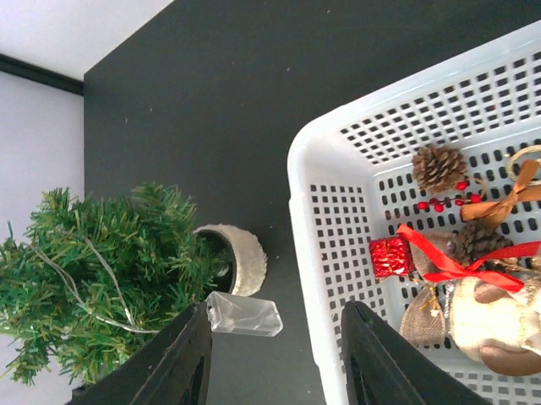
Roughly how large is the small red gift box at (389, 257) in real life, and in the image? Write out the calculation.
Real span ~ 3.4 cm
Opposite edges: (372, 262), (410, 253)
Span in pixels = sqrt((410 - 372)**2 + (262 - 253)**2) = 39 px
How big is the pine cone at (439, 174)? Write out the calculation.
Real span ~ 4.1 cm
Opposite edges: (439, 146), (439, 192)
Span in pixels = 192 - 146 = 46 px
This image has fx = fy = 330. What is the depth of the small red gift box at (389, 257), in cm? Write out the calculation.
Depth = focal length * real span / span in pixels = 330 * 3.4 / 39 = 28.8 cm
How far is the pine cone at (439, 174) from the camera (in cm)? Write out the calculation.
Depth = focal length * real span / span in pixels = 330 * 4.1 / 46 = 29.4 cm
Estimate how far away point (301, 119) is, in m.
0.418
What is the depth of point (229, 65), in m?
0.501
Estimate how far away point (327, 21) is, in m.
0.403
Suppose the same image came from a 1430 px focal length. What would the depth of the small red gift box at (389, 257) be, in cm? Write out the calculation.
Depth = focal length * real span / span in pixels = 1430 * 3.4 / 39 = 124.7 cm
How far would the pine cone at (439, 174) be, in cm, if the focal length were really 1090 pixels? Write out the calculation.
Depth = focal length * real span / span in pixels = 1090 * 4.1 / 46 = 97.2 cm
